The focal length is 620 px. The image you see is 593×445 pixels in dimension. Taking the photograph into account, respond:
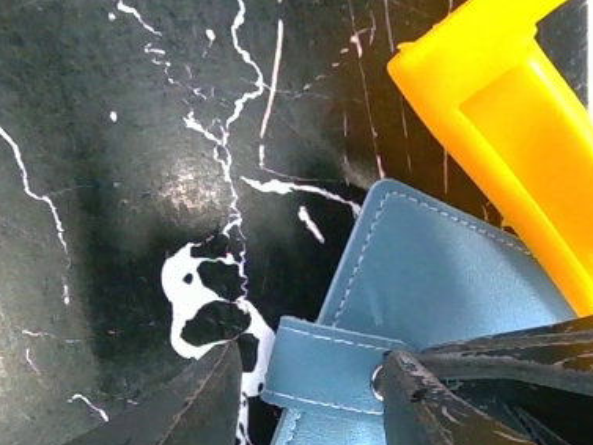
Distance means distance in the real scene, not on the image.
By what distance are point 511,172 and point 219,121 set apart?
0.230ft

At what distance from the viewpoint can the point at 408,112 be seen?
16.8 cm

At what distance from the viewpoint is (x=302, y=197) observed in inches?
6.33

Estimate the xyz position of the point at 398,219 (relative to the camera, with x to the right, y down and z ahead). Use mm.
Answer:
(26, -1, 153)

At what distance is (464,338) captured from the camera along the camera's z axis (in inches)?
6.24

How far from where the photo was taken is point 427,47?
5.11 inches

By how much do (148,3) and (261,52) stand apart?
2.8 cm

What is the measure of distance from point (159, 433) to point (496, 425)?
0.052 m

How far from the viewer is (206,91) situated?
15.2 centimetres

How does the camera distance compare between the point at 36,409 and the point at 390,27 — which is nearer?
the point at 36,409

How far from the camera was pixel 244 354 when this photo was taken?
0.159m

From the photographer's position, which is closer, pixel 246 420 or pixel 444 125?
pixel 444 125

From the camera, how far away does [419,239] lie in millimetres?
154

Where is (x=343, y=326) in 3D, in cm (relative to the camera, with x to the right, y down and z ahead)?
(1.2, 2.6, 15.1)

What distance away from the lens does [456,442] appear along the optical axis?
0.086 meters

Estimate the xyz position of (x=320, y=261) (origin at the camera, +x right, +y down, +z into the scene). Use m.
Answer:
(0.006, 0.011, 0.163)

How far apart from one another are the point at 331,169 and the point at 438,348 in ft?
0.176

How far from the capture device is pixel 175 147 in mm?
150

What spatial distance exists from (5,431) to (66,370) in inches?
0.79

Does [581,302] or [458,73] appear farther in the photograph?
[581,302]
